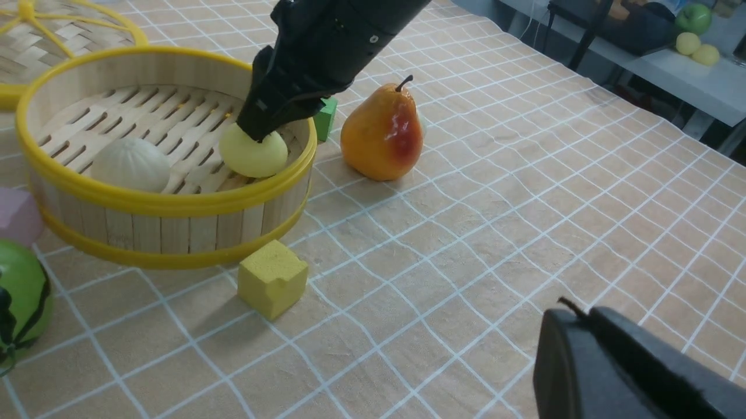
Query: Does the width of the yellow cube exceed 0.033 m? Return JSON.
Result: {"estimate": true}
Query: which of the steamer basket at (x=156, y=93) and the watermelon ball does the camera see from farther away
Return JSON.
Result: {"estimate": "steamer basket"}
